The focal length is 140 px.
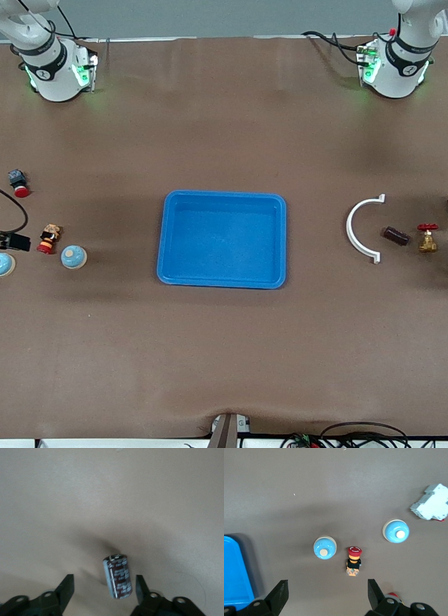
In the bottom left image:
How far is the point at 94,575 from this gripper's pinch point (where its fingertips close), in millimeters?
28

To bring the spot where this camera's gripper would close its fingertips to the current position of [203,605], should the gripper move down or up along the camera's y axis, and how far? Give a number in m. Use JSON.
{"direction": "down", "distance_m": 0.039}

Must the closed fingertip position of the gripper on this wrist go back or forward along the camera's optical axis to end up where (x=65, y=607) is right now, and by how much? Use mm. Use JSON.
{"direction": "back", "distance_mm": 34}

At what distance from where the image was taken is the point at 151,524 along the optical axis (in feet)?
0.583

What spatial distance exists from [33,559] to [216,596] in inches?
10.18

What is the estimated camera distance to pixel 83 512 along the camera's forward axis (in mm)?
177

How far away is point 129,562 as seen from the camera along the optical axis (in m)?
0.184

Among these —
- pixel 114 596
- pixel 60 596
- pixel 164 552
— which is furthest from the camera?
pixel 164 552

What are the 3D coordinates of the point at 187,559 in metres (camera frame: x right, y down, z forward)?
(0.101, 0.036, 0.182)

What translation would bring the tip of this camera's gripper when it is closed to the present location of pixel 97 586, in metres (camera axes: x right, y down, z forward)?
(-0.011, 0.012, 0.024)

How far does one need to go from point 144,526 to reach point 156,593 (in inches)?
3.47

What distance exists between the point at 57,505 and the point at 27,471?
5.6 cm

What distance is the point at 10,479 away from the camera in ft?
0.567

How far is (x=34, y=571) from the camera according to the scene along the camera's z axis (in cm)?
18.6

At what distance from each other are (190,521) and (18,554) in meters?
0.235

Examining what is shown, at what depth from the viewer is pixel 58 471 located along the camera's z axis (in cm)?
17.1

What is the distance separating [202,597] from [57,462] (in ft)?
0.868

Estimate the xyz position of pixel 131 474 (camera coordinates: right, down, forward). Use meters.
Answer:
(0.023, -0.074, 0.171)

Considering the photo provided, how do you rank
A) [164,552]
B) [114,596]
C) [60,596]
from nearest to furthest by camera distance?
[60,596] < [114,596] < [164,552]

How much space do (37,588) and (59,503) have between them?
12.3 cm

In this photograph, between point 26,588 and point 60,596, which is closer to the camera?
point 60,596

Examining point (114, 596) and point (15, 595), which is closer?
point (114, 596)

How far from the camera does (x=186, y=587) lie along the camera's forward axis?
0.187m

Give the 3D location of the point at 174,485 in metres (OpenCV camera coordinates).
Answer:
(0.078, -0.062, 0.172)

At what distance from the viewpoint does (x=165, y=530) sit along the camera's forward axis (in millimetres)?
178

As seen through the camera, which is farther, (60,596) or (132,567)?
(132,567)

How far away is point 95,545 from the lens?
182mm
